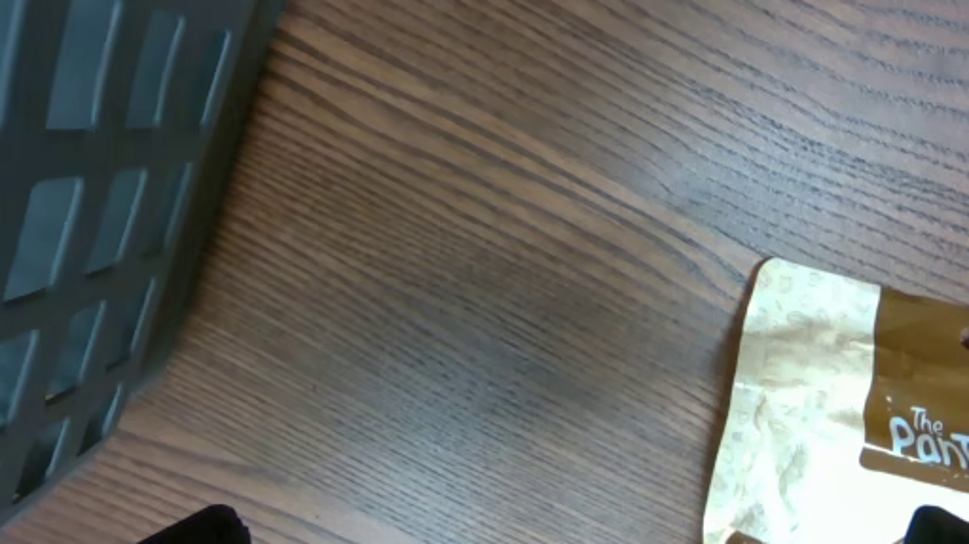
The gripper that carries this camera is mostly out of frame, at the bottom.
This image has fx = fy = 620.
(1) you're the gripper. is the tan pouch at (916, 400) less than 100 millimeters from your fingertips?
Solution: No.
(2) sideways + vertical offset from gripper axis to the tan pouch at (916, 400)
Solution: Right 119 millimeters, down 41 millimeters.
